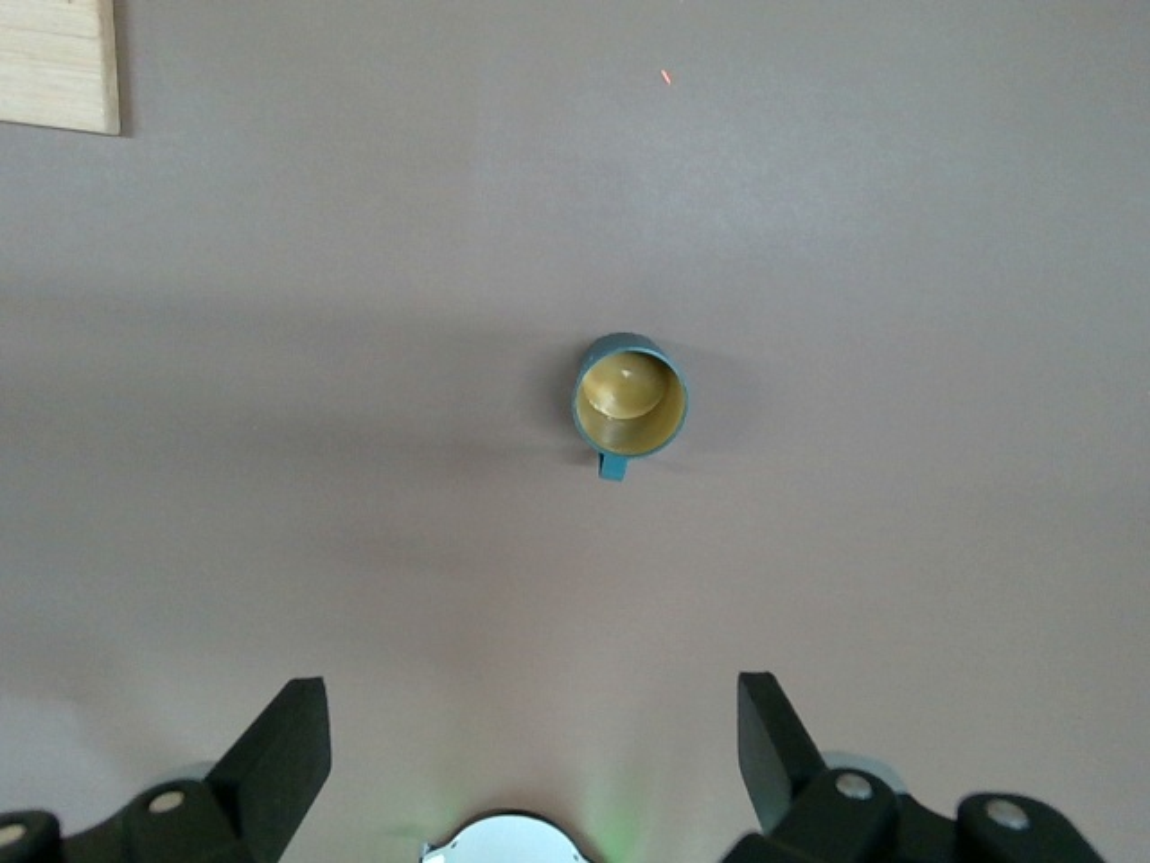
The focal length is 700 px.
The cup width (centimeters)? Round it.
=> 9 centimeters.
